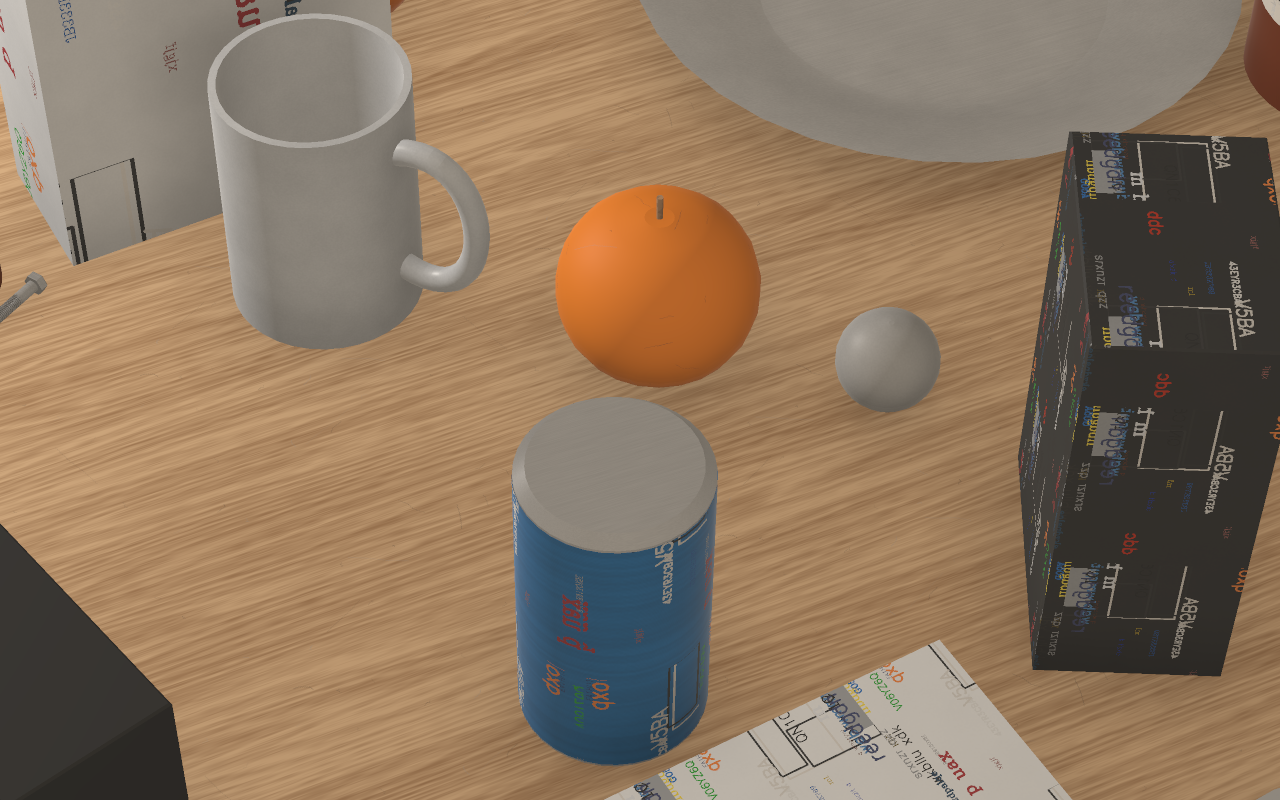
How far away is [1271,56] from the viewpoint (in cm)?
123.6

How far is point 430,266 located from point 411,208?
0.025 meters

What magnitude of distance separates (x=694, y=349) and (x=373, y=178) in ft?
0.440

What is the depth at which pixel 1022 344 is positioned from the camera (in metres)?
1.152

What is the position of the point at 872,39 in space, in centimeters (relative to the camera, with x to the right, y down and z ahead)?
(10.0, -15.5, 126.9)

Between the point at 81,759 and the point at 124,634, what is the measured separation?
0.156 metres

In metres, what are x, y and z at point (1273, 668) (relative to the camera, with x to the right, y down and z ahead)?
(0.224, 0.095, 1.045)

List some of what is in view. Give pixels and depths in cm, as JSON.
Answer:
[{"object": "box", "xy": [1151, 402], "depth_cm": 93.9}, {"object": "mug", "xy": [329, 199], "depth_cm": 108.8}]

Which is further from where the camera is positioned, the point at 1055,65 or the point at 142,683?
the point at 1055,65

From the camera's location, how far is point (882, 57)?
1.261 meters

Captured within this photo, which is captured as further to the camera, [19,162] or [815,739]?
[19,162]

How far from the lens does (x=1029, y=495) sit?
3.508 feet

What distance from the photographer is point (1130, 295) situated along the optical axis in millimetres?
937

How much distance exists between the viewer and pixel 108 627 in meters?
1.051

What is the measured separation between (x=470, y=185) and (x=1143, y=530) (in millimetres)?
282

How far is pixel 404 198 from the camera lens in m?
1.116

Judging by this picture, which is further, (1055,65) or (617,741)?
(1055,65)

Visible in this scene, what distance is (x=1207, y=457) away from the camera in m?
0.957
